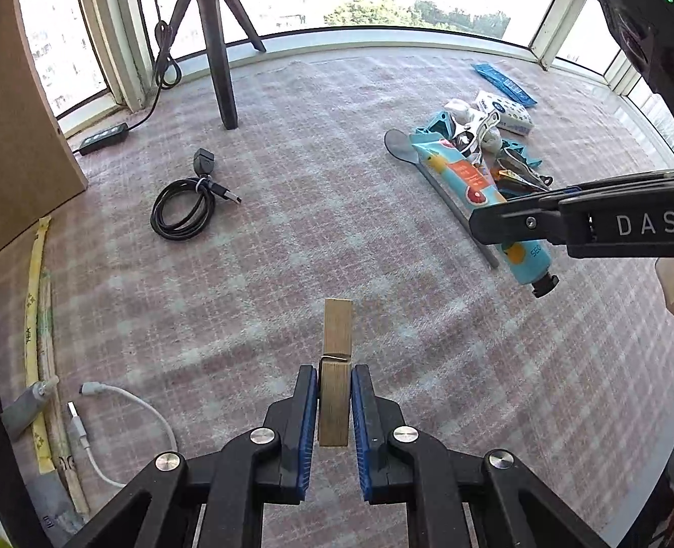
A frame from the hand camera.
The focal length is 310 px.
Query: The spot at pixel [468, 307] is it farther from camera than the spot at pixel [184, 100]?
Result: No.
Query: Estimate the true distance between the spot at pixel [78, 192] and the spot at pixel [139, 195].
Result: 0.088 metres.
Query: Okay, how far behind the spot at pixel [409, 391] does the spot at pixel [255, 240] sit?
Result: 0.037 metres.
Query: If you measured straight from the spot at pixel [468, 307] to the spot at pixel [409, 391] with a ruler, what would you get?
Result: 0.082 metres.
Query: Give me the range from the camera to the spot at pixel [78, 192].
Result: 0.235 metres.
